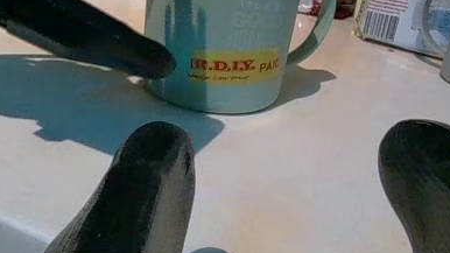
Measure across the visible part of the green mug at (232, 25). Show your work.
True span ≈ 7.4 cm
Edge pixels: (145, 18), (293, 30)
Span in the image = √((293 - 145)² + (30 - 18)²) = 148 px
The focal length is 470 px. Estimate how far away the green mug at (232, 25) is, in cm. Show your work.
Distance = focal length · true span / span in the image = 470 · 7.4 / 148 = 23.5 cm
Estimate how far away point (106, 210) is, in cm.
6.9
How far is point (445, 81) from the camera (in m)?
0.372
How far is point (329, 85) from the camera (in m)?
0.310
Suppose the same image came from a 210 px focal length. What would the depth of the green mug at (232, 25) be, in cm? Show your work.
Distance = focal length · true span / span in the image = 210 · 7.4 / 148 = 10.5 cm
